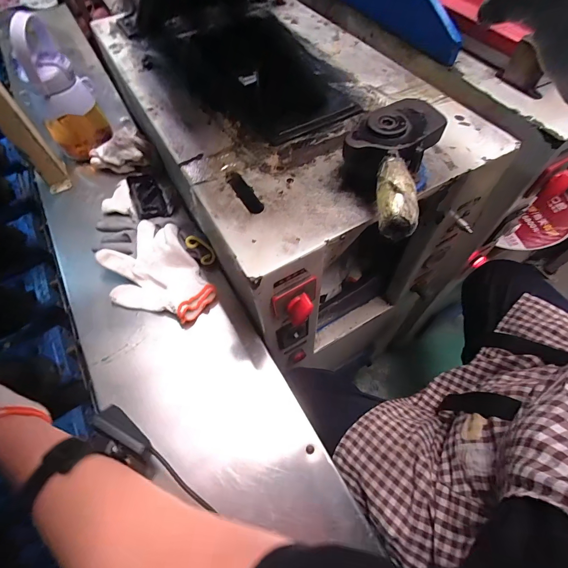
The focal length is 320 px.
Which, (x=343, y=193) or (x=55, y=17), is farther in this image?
(x=55, y=17)

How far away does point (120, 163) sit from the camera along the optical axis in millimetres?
634

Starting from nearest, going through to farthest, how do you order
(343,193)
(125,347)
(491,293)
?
(343,193)
(125,347)
(491,293)

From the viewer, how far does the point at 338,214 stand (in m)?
0.368

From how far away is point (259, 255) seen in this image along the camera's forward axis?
344 mm

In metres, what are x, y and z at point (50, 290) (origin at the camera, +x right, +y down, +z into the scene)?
(-0.399, 0.012, 0.548)

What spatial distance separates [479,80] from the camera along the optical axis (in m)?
0.496

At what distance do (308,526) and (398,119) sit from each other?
1.466 ft

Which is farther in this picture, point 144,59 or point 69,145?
point 69,145

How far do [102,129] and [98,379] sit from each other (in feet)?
1.759

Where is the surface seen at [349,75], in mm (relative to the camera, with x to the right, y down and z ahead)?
(105, -337, 518)

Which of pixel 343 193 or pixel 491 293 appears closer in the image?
pixel 343 193

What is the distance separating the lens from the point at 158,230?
525 millimetres

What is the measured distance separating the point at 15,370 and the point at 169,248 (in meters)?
0.262

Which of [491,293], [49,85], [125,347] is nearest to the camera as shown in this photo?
[125,347]

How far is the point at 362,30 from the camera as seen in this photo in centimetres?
63.3

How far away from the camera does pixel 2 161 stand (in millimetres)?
721

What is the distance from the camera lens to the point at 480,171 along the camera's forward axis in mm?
416

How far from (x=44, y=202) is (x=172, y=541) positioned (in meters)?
0.645

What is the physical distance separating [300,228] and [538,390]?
0.330 metres

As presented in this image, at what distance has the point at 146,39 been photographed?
2.003 feet

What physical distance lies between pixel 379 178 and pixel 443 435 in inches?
16.58

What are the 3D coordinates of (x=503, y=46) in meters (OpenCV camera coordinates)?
(0.318, -0.344, 0.465)
